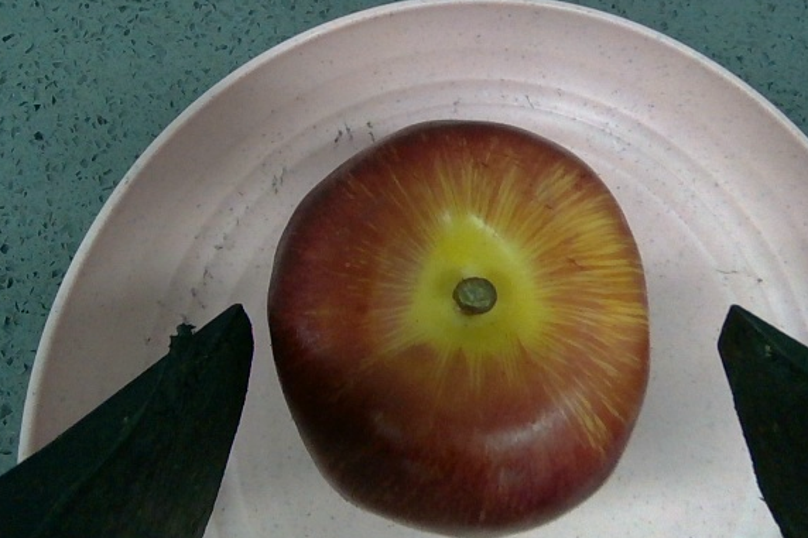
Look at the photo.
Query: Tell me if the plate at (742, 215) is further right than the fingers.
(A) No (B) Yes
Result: B
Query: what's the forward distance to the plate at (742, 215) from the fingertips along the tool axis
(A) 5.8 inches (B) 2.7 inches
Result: B
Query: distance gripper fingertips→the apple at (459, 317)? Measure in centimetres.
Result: 1.3 centimetres.
